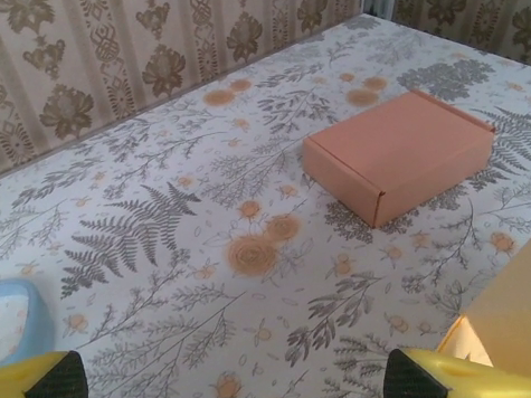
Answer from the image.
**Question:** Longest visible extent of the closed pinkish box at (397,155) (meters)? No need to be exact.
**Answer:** 0.16 metres

